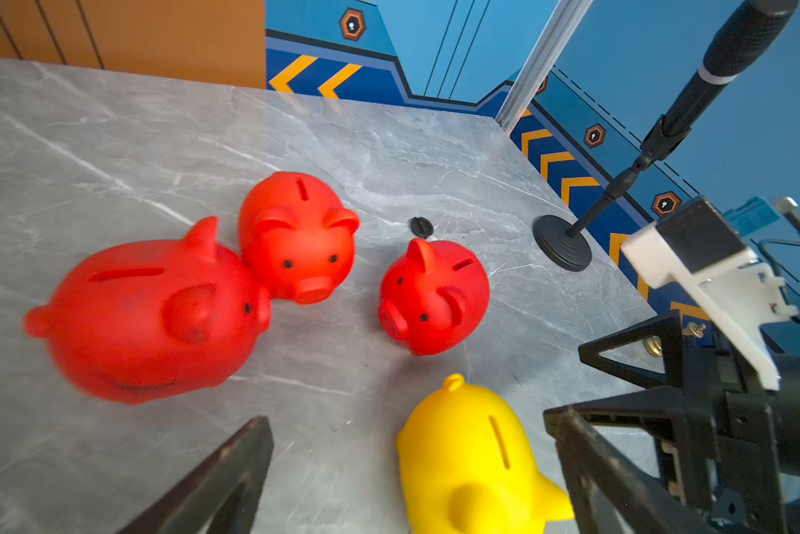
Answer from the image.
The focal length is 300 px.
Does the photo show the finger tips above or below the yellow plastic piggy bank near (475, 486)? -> above
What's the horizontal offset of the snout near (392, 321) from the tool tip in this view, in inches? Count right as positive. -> -0.9
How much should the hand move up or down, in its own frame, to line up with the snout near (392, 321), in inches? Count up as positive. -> -3.1
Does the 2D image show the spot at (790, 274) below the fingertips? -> no
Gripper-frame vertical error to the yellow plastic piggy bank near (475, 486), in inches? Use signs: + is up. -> -4.4
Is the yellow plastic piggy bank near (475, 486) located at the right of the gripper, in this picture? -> yes
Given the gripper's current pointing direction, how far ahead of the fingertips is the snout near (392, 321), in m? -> 0.158
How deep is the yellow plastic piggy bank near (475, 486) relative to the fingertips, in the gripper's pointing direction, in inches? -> 1.7
